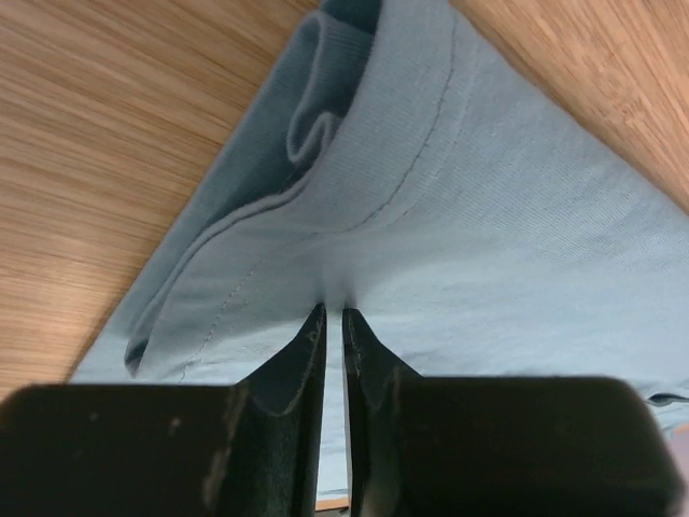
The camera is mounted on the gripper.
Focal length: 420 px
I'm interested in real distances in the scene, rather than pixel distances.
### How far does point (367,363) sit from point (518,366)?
178 mm

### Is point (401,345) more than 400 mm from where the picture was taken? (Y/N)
N

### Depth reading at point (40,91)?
75 mm

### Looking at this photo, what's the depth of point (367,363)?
91 mm

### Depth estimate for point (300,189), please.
92 mm

